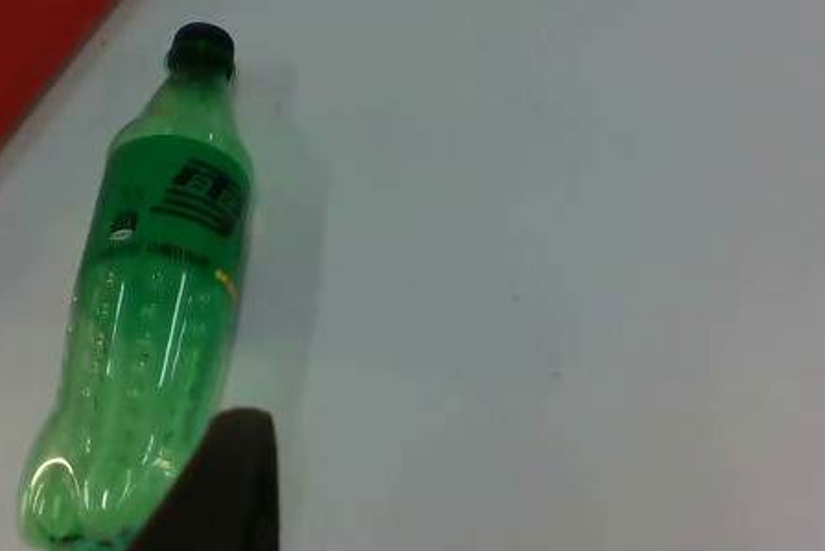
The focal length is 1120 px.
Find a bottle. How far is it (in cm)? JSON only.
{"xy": [153, 306], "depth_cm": 39.5}
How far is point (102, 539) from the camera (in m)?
0.363
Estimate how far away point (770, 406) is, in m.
0.427
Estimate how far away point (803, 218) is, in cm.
48.3
